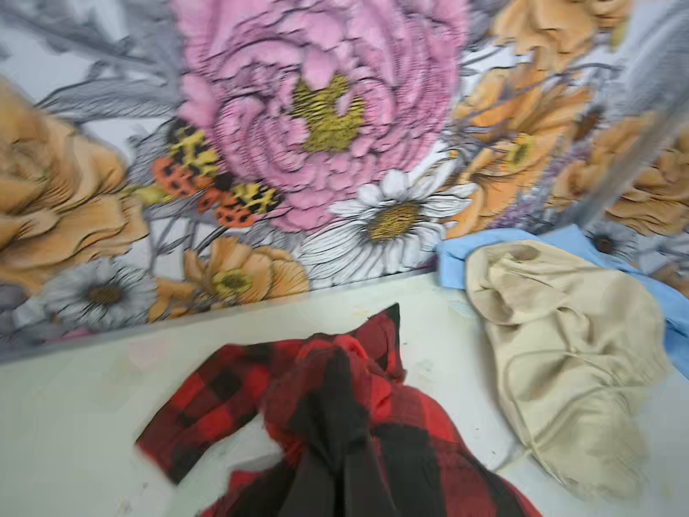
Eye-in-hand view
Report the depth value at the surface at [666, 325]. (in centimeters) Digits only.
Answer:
59.1
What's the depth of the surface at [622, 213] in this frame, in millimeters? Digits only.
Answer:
692
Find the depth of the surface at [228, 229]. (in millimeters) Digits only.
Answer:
404
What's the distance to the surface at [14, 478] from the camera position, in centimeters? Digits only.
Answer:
30.8
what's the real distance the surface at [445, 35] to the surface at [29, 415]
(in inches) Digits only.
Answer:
25.5
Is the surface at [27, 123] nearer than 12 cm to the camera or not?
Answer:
nope
